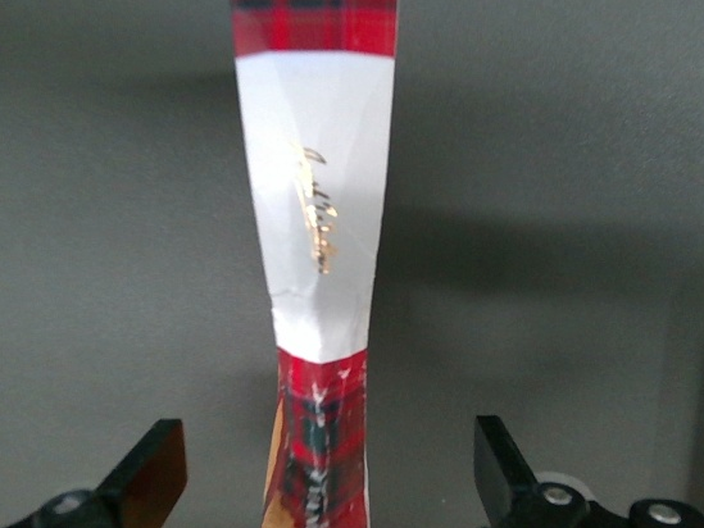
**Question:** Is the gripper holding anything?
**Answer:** No, the gripper's two fingers are apart with nothing gripped between them.

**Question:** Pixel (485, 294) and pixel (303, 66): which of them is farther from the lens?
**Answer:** pixel (485, 294)

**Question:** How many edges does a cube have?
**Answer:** A cube has 12 edges.

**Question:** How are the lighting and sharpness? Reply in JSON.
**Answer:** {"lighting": "dim and uneven, with soft shadows", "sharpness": "slightly soft"}

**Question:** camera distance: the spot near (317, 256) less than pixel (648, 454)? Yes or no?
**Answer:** yes

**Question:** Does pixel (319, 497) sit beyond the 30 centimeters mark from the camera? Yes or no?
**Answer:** no

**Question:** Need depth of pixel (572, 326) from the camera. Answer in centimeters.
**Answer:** around 23.1 centimeters

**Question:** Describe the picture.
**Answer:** A long item with red plaid ends and a white middle bearing shiny gold lettering is seen against a plain grey surface, with two dark gripper fingers at the bottom corners.

